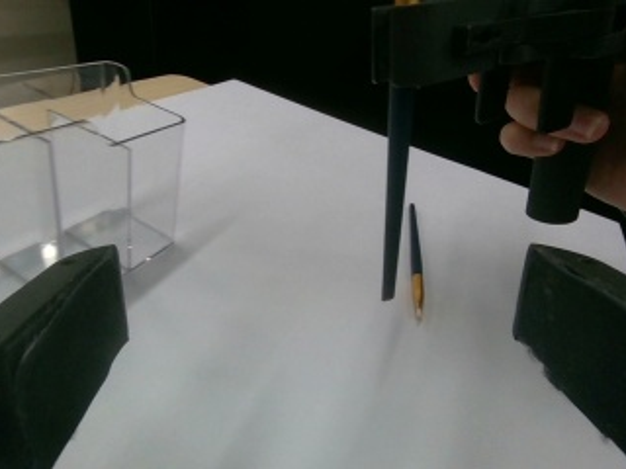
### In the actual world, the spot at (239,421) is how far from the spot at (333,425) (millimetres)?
About 44 mm.

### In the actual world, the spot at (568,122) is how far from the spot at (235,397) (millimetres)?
About 183 mm.

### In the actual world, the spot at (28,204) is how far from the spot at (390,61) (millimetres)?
About 144 mm.

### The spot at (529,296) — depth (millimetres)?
About 90 mm.

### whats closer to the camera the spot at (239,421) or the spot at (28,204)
The spot at (28,204).

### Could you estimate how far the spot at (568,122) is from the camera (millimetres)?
About 174 mm.

